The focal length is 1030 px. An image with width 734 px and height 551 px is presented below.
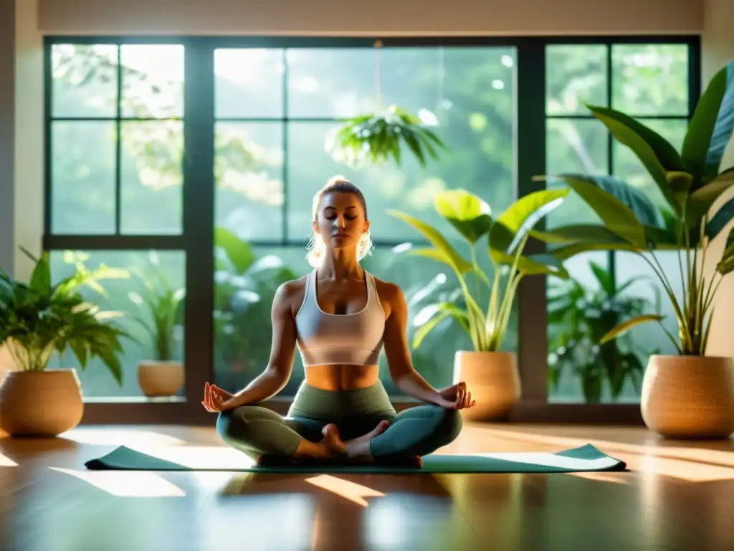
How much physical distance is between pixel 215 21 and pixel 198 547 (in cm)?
415

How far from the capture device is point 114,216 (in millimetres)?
5691

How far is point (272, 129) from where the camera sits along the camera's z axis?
235 inches

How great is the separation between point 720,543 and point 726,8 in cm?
394

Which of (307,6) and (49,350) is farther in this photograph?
(307,6)

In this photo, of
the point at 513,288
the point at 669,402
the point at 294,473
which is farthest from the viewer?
the point at 513,288

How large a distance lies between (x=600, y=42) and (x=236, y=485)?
3.79 m

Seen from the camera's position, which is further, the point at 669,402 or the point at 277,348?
the point at 669,402

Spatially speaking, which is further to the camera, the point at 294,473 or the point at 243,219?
the point at 243,219

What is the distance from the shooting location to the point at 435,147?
620 centimetres

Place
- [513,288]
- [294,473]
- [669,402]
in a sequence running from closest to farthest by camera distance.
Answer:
[294,473] → [669,402] → [513,288]

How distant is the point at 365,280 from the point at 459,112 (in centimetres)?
291

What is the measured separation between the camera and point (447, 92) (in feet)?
20.1

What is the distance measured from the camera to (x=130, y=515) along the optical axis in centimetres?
233

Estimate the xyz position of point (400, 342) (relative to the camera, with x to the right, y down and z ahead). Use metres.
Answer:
(0.11, 0.22, 3.43)

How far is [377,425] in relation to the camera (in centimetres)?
330

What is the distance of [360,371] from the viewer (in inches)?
131

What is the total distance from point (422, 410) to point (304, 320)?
50 cm

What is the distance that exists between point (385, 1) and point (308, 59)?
625 millimetres

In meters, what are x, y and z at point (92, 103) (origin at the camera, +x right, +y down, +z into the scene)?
(-1.52, -0.95, 5.72)

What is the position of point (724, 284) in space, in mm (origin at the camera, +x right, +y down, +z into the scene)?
(1827, 46, 5273)

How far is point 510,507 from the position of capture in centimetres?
245

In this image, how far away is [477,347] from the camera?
551 cm
